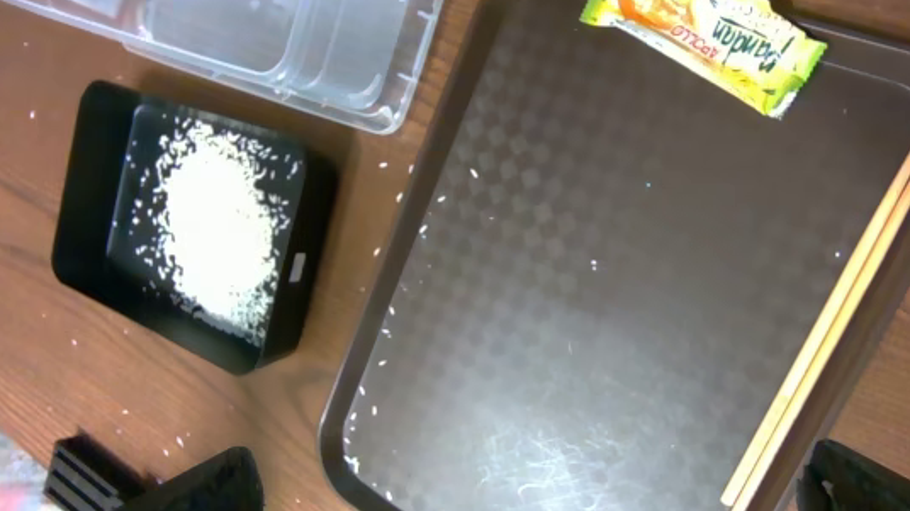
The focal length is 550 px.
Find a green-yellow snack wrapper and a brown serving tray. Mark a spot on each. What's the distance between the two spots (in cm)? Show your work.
Green-yellow snack wrapper: at (713, 28), depth ≈ 31.1 cm
Brown serving tray: at (634, 219), depth ≈ 34.4 cm
Difference in the image plane ≈ 11.2 cm
Depth difference = 34.4 - 31.1 = 3.3 cm
Straight-line distance = sqrt(difference in the image plane^2 + depth difference^2) = sqrt(11.2^2 + 3.3^2) = 11.7 cm
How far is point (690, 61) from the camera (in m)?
0.32
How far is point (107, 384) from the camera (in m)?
0.54
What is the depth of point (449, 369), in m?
0.39
